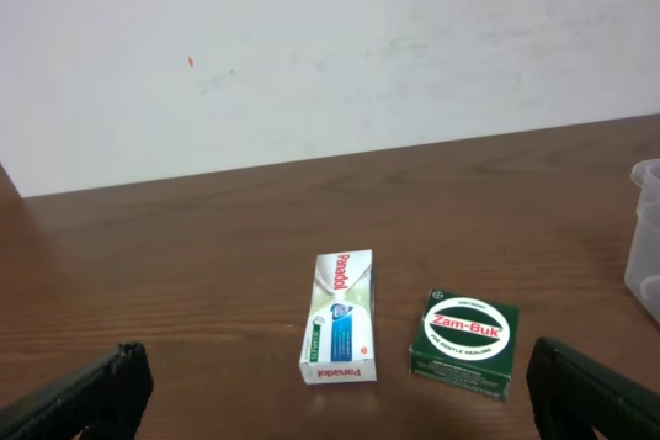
Input: For alignment with the white Panadol box @ <339, 355>, what lateral step should the arm take (inches)? Number only. Use signs: + is right.
Output: 0.3
Input: Do we move right or left to line up with the green Zam-Buk box @ <464, 343>?
Output: right
Input: find the forward offset of the white Panadol box @ <339, 355> from the fingertips along the gripper's pointing direction
(in inches) Number only.
Output: 5.1
